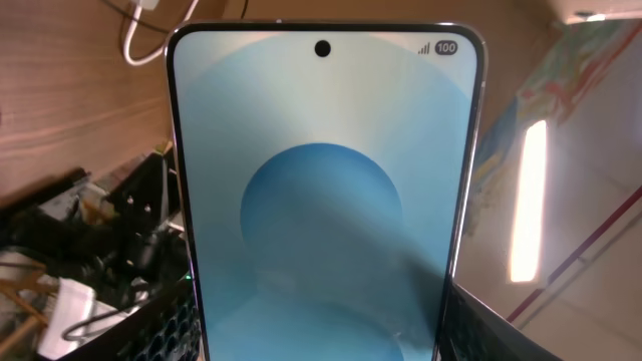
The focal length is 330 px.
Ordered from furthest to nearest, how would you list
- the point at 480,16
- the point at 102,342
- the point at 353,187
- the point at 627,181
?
the point at 627,181, the point at 480,16, the point at 353,187, the point at 102,342

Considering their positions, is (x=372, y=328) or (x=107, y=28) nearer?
(x=372, y=328)

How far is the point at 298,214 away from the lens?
82 mm

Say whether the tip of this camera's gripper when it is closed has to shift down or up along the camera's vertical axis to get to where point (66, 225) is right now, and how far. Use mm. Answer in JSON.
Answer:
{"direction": "down", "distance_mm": 31}

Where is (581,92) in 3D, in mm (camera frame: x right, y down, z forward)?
(2186, -748, 2707)

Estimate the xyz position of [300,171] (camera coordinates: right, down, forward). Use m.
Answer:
(-0.005, -0.002, 0.079)

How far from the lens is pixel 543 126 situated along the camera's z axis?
285.1 cm

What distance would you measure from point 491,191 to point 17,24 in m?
3.134

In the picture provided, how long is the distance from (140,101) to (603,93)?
3.278 metres

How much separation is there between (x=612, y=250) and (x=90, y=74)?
339.4 cm

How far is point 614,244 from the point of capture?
250.9 cm

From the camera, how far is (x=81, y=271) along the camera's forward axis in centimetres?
44.9

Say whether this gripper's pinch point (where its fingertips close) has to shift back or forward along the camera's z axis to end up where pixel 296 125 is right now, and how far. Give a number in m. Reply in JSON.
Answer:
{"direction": "back", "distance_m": 0.019}

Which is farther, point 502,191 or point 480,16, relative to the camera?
point 502,191

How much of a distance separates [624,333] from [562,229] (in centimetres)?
84.6

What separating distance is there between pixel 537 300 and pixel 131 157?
331.1 cm

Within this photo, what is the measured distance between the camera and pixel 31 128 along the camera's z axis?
1.374 feet

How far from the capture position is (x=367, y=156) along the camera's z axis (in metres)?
0.078

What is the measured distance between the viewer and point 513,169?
2.856m

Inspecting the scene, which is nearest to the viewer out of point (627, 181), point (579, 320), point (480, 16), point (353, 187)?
point (353, 187)

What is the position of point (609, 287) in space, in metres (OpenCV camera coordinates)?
(2.260, 0.831, 2.527)

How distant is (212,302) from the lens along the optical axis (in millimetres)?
90

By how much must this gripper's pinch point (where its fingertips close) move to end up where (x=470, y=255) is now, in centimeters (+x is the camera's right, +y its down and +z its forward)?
(133.1, 62.4, 279.1)

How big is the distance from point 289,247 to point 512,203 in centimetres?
322.1

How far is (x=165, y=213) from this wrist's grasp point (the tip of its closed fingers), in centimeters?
33.9

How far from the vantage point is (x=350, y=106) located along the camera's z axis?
74mm

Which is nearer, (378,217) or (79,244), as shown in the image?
(378,217)
